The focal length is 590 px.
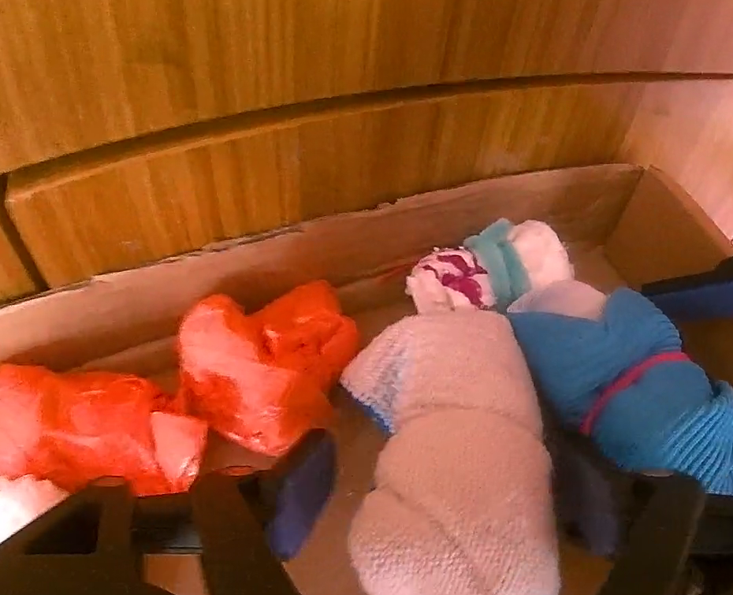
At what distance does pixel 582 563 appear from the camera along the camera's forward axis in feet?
0.497

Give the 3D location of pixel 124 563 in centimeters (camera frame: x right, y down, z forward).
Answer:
(-3.5, 3.6, 7.0)

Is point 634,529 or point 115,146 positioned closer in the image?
point 634,529

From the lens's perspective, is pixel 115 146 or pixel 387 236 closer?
pixel 115 146

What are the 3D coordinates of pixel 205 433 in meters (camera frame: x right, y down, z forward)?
(-0.045, 0.037, 0.154)

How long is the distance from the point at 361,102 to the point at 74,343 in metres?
0.113

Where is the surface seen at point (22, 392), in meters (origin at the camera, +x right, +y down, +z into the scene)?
(-0.100, 0.026, 0.145)

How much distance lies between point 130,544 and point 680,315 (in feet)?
0.622

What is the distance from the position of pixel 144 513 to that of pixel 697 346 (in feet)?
0.631

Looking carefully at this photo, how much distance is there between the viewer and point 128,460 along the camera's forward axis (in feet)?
0.475

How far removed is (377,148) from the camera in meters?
0.166

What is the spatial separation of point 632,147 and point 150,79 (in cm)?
17.4

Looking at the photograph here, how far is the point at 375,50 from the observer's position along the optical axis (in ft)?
0.455

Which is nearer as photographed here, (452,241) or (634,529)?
(634,529)

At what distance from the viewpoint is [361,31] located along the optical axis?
133mm

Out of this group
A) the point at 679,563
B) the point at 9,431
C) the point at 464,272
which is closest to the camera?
the point at 679,563

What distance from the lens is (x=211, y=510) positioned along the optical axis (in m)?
0.087

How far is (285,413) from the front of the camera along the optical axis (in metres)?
0.158

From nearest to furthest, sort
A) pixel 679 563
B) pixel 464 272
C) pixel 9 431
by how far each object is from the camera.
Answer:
pixel 679 563 < pixel 9 431 < pixel 464 272

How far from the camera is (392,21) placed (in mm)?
133

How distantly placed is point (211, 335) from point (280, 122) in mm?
61

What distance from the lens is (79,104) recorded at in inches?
4.86
